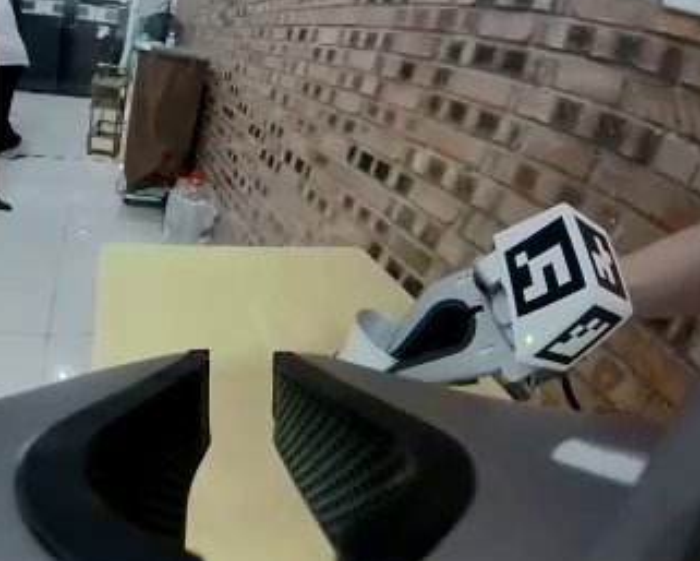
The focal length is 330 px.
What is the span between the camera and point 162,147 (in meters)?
1.563

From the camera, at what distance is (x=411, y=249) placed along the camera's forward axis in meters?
0.753

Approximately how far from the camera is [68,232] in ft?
4.502

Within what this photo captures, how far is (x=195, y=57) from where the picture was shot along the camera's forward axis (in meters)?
1.360

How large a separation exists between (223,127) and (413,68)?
4.013 ft

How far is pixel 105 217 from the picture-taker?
162.2 centimetres

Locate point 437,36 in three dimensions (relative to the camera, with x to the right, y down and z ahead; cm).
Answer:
(22.1, -49.6, 60.4)

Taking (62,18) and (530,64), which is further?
(62,18)

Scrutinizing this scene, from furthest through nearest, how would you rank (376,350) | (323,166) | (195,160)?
(195,160) > (323,166) > (376,350)

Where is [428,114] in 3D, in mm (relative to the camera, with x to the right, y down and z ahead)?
(183, -338, 665)

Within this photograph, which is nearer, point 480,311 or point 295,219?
point 480,311

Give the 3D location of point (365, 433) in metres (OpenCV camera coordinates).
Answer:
(0.005, 0.035, 0.079)

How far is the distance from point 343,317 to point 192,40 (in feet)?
8.847

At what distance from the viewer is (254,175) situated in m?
1.281

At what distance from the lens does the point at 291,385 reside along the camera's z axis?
3.99 inches

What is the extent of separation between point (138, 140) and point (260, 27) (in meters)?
0.971

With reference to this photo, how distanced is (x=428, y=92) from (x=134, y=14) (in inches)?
202.76

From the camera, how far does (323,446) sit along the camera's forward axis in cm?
9.2

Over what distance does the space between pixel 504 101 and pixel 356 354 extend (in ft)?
1.687

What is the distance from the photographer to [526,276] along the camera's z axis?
9.35 inches

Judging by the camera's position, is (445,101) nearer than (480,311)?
No

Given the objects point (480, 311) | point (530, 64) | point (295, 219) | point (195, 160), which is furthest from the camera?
point (195, 160)

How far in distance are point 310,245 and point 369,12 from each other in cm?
69.7
